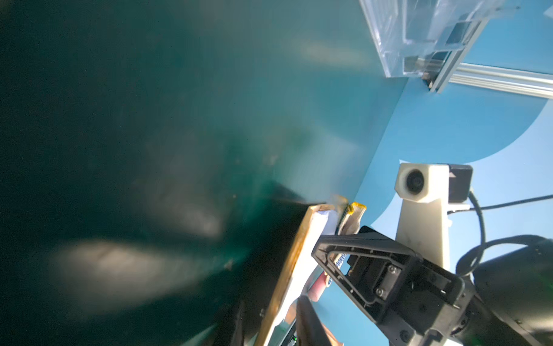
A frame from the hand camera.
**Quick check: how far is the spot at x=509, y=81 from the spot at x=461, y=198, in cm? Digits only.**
67.3

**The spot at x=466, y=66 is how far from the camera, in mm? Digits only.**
628

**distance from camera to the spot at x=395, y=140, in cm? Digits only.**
67.5

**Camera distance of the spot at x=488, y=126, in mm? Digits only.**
604

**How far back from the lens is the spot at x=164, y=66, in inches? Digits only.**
1.2

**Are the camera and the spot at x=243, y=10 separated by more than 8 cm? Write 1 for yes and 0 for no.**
0

